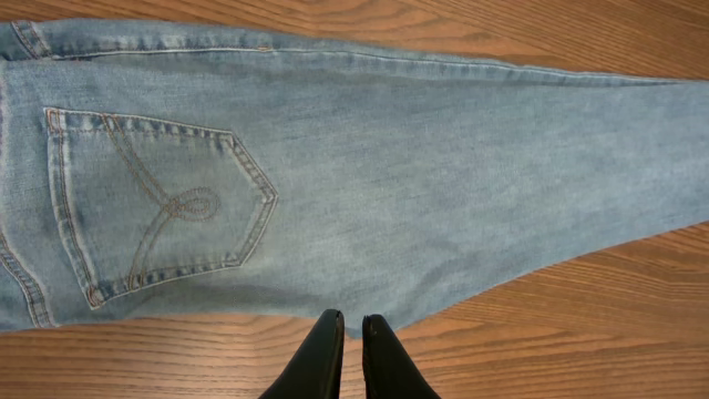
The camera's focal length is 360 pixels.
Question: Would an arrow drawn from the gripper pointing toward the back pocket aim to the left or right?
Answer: Left

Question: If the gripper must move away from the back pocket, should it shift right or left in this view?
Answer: Right

